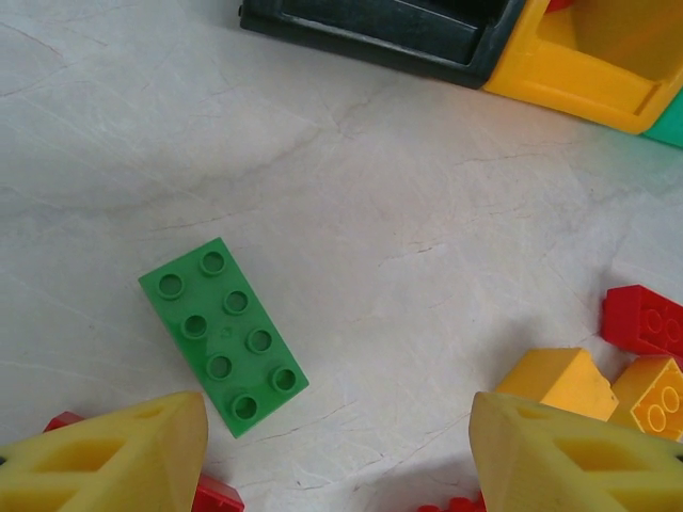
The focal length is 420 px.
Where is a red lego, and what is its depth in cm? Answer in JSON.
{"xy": [641, 320], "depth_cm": 22.5}
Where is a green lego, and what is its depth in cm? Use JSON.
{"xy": [200, 293], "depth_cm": 14.3}
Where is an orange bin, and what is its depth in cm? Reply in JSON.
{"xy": [562, 63], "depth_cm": 21.1}
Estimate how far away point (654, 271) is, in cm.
27.2
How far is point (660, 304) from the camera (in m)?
0.234
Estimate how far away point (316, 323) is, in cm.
17.8
